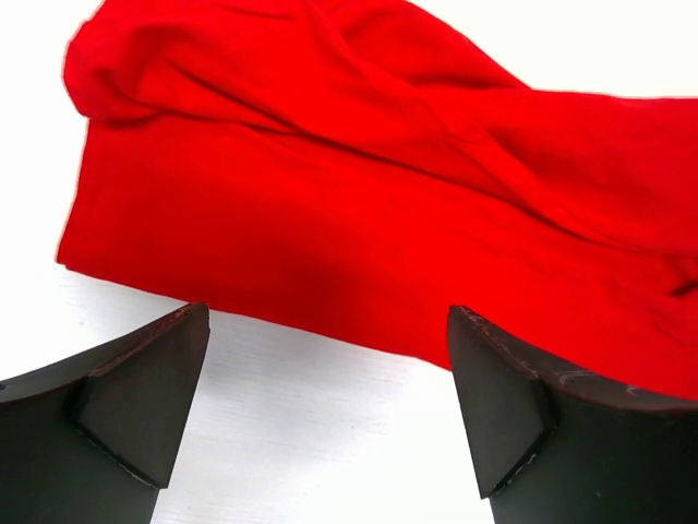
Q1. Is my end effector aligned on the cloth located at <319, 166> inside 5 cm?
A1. Yes.

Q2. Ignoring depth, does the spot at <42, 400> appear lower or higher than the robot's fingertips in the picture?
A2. Lower.

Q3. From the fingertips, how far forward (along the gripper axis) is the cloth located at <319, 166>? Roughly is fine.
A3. 4 in.

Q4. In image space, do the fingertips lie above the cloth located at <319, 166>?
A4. No.

